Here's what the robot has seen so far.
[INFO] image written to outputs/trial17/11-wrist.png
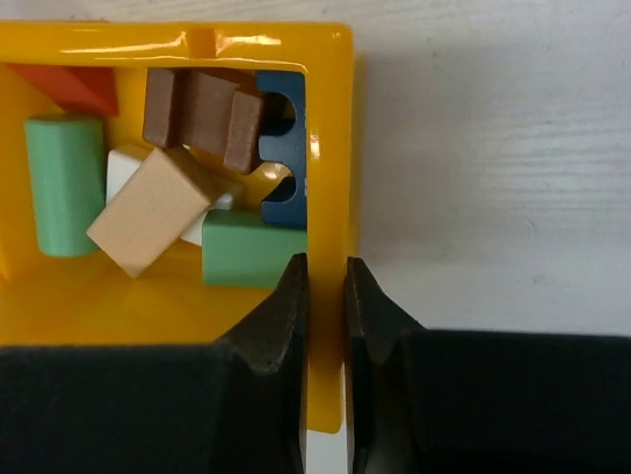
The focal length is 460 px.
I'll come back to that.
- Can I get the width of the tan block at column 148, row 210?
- 2.9 cm.
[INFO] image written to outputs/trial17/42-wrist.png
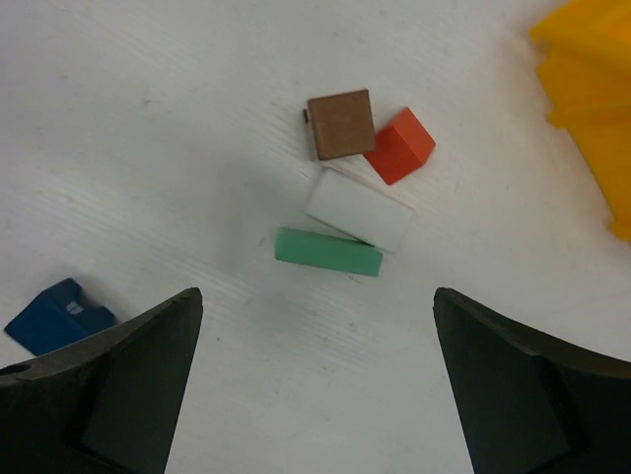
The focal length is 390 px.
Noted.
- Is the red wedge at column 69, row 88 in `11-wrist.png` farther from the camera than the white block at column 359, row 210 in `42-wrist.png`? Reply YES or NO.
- NO.
